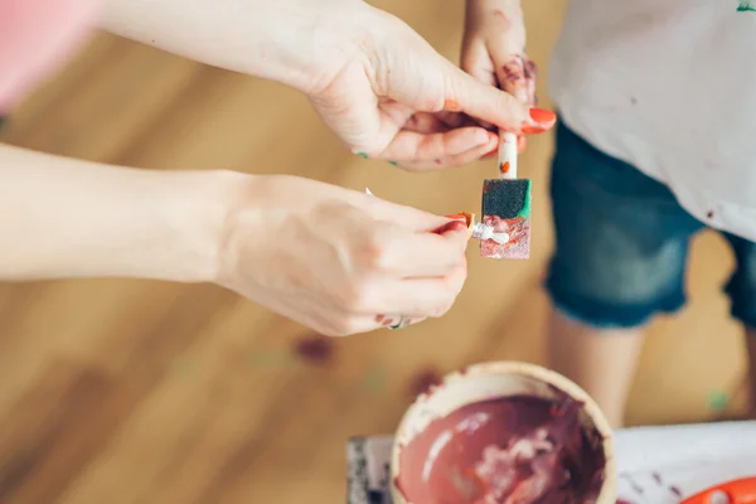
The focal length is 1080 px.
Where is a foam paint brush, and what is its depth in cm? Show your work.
Position in the image: (507, 208)
Opposite edges: (505, 258), (508, 132)
Size in pixels = √((508 - 505)² + (258 - 132)²) = 126 px
Real size ≈ 4.1 cm
Distance from the camera = focal length · real size / size in pixels = 1080 · 4.1 / 126 = 35.1 cm
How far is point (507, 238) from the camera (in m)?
0.349
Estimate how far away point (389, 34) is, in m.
0.360
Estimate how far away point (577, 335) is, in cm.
44.0
